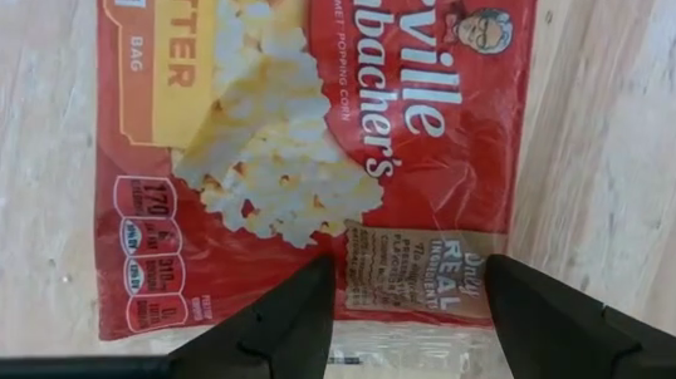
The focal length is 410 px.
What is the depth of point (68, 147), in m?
0.110
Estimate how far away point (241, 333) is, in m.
0.065
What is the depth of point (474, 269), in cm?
10.1
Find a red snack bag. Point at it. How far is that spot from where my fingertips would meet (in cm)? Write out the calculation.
Where the fingertips would meet: pixel (410, 268), depth ≈ 11.0 cm
Red snack bag: pixel (312, 87), depth ≈ 9.1 cm
Ahead = object depth − fingertip depth = 9.1 − 11.0 = -1.9 cm
Right of the fingertips ≈ -2.4 cm
Down from the fingertips ≈ -4.4 cm
Total distance = √(ahead² + right² + down²) = √((-1.9)² + (-2.4)² + (-4.4)²) = 5.4 cm
